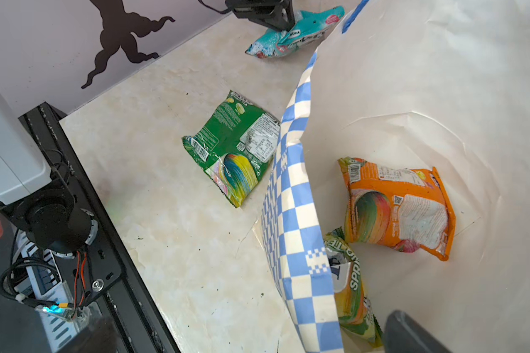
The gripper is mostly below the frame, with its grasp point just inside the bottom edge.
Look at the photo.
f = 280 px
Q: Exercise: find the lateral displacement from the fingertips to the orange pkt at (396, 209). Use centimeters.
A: right 19
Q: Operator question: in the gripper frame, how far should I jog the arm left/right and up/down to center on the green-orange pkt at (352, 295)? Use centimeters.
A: right 10 / down 13
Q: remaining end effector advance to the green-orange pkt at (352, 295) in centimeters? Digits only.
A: 12
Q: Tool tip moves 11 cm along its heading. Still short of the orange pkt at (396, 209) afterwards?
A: yes
